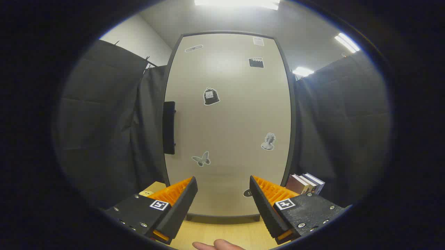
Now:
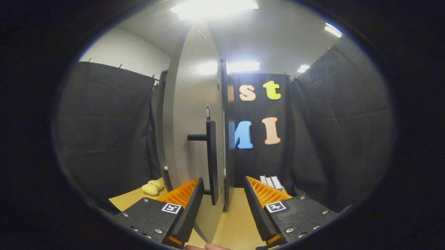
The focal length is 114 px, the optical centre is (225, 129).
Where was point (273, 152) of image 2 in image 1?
hidden
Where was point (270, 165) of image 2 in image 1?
hidden
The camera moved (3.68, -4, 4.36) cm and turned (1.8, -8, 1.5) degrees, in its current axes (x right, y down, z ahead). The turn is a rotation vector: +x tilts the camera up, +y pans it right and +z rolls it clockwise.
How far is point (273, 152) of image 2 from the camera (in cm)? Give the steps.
In image 1: hidden, so can't triangulate
Estimated depth ≈ 102.9 cm
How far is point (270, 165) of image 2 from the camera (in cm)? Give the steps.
In image 1: hidden, so can't triangulate
Estimated depth ≈ 102.0 cm
